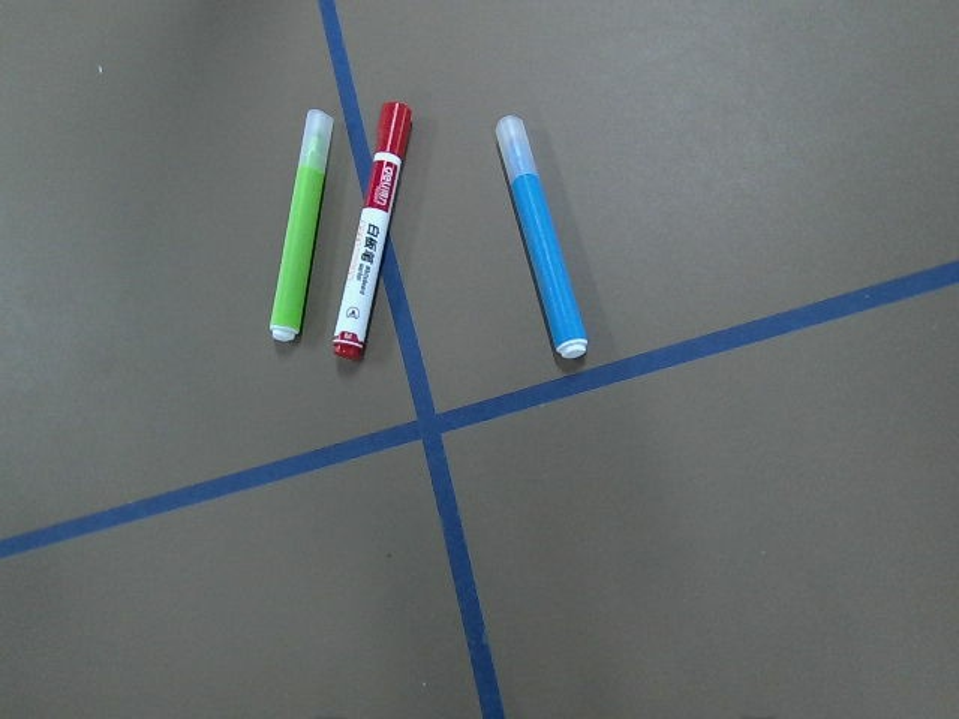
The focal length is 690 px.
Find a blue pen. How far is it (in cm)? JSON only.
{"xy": [564, 321], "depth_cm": 33.1}
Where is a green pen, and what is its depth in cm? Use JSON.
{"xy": [310, 171], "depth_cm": 38.5}
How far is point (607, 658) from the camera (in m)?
0.305
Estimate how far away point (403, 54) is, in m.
0.403
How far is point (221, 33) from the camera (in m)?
0.438
